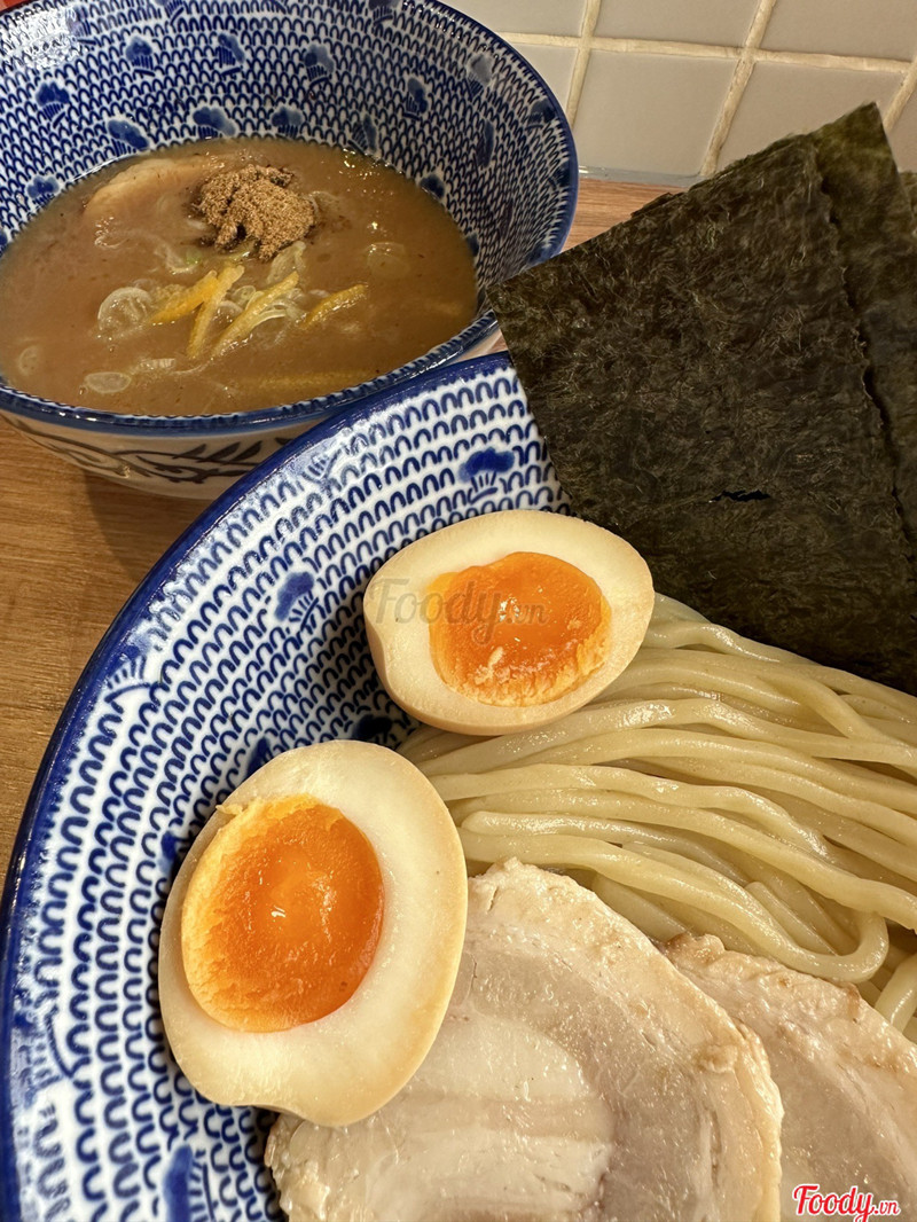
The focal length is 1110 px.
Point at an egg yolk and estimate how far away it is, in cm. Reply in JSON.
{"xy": [281, 915], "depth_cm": 16.1}
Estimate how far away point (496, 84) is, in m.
0.241
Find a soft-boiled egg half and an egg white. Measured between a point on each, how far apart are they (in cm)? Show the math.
Soft-boiled egg half: at (313, 937), depth ≈ 16.0 cm
Egg white: at (394, 977), depth ≈ 15.9 cm
Difference across the image ≈ 1.3 cm
Depth difference = 16.0 - 15.9 = 0.1 cm
Straight-line distance = √(difference across the image² + depth difference²) = √(1.3² + 0.1²) = 1.3 cm
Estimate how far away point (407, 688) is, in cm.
18.5
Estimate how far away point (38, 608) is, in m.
0.231
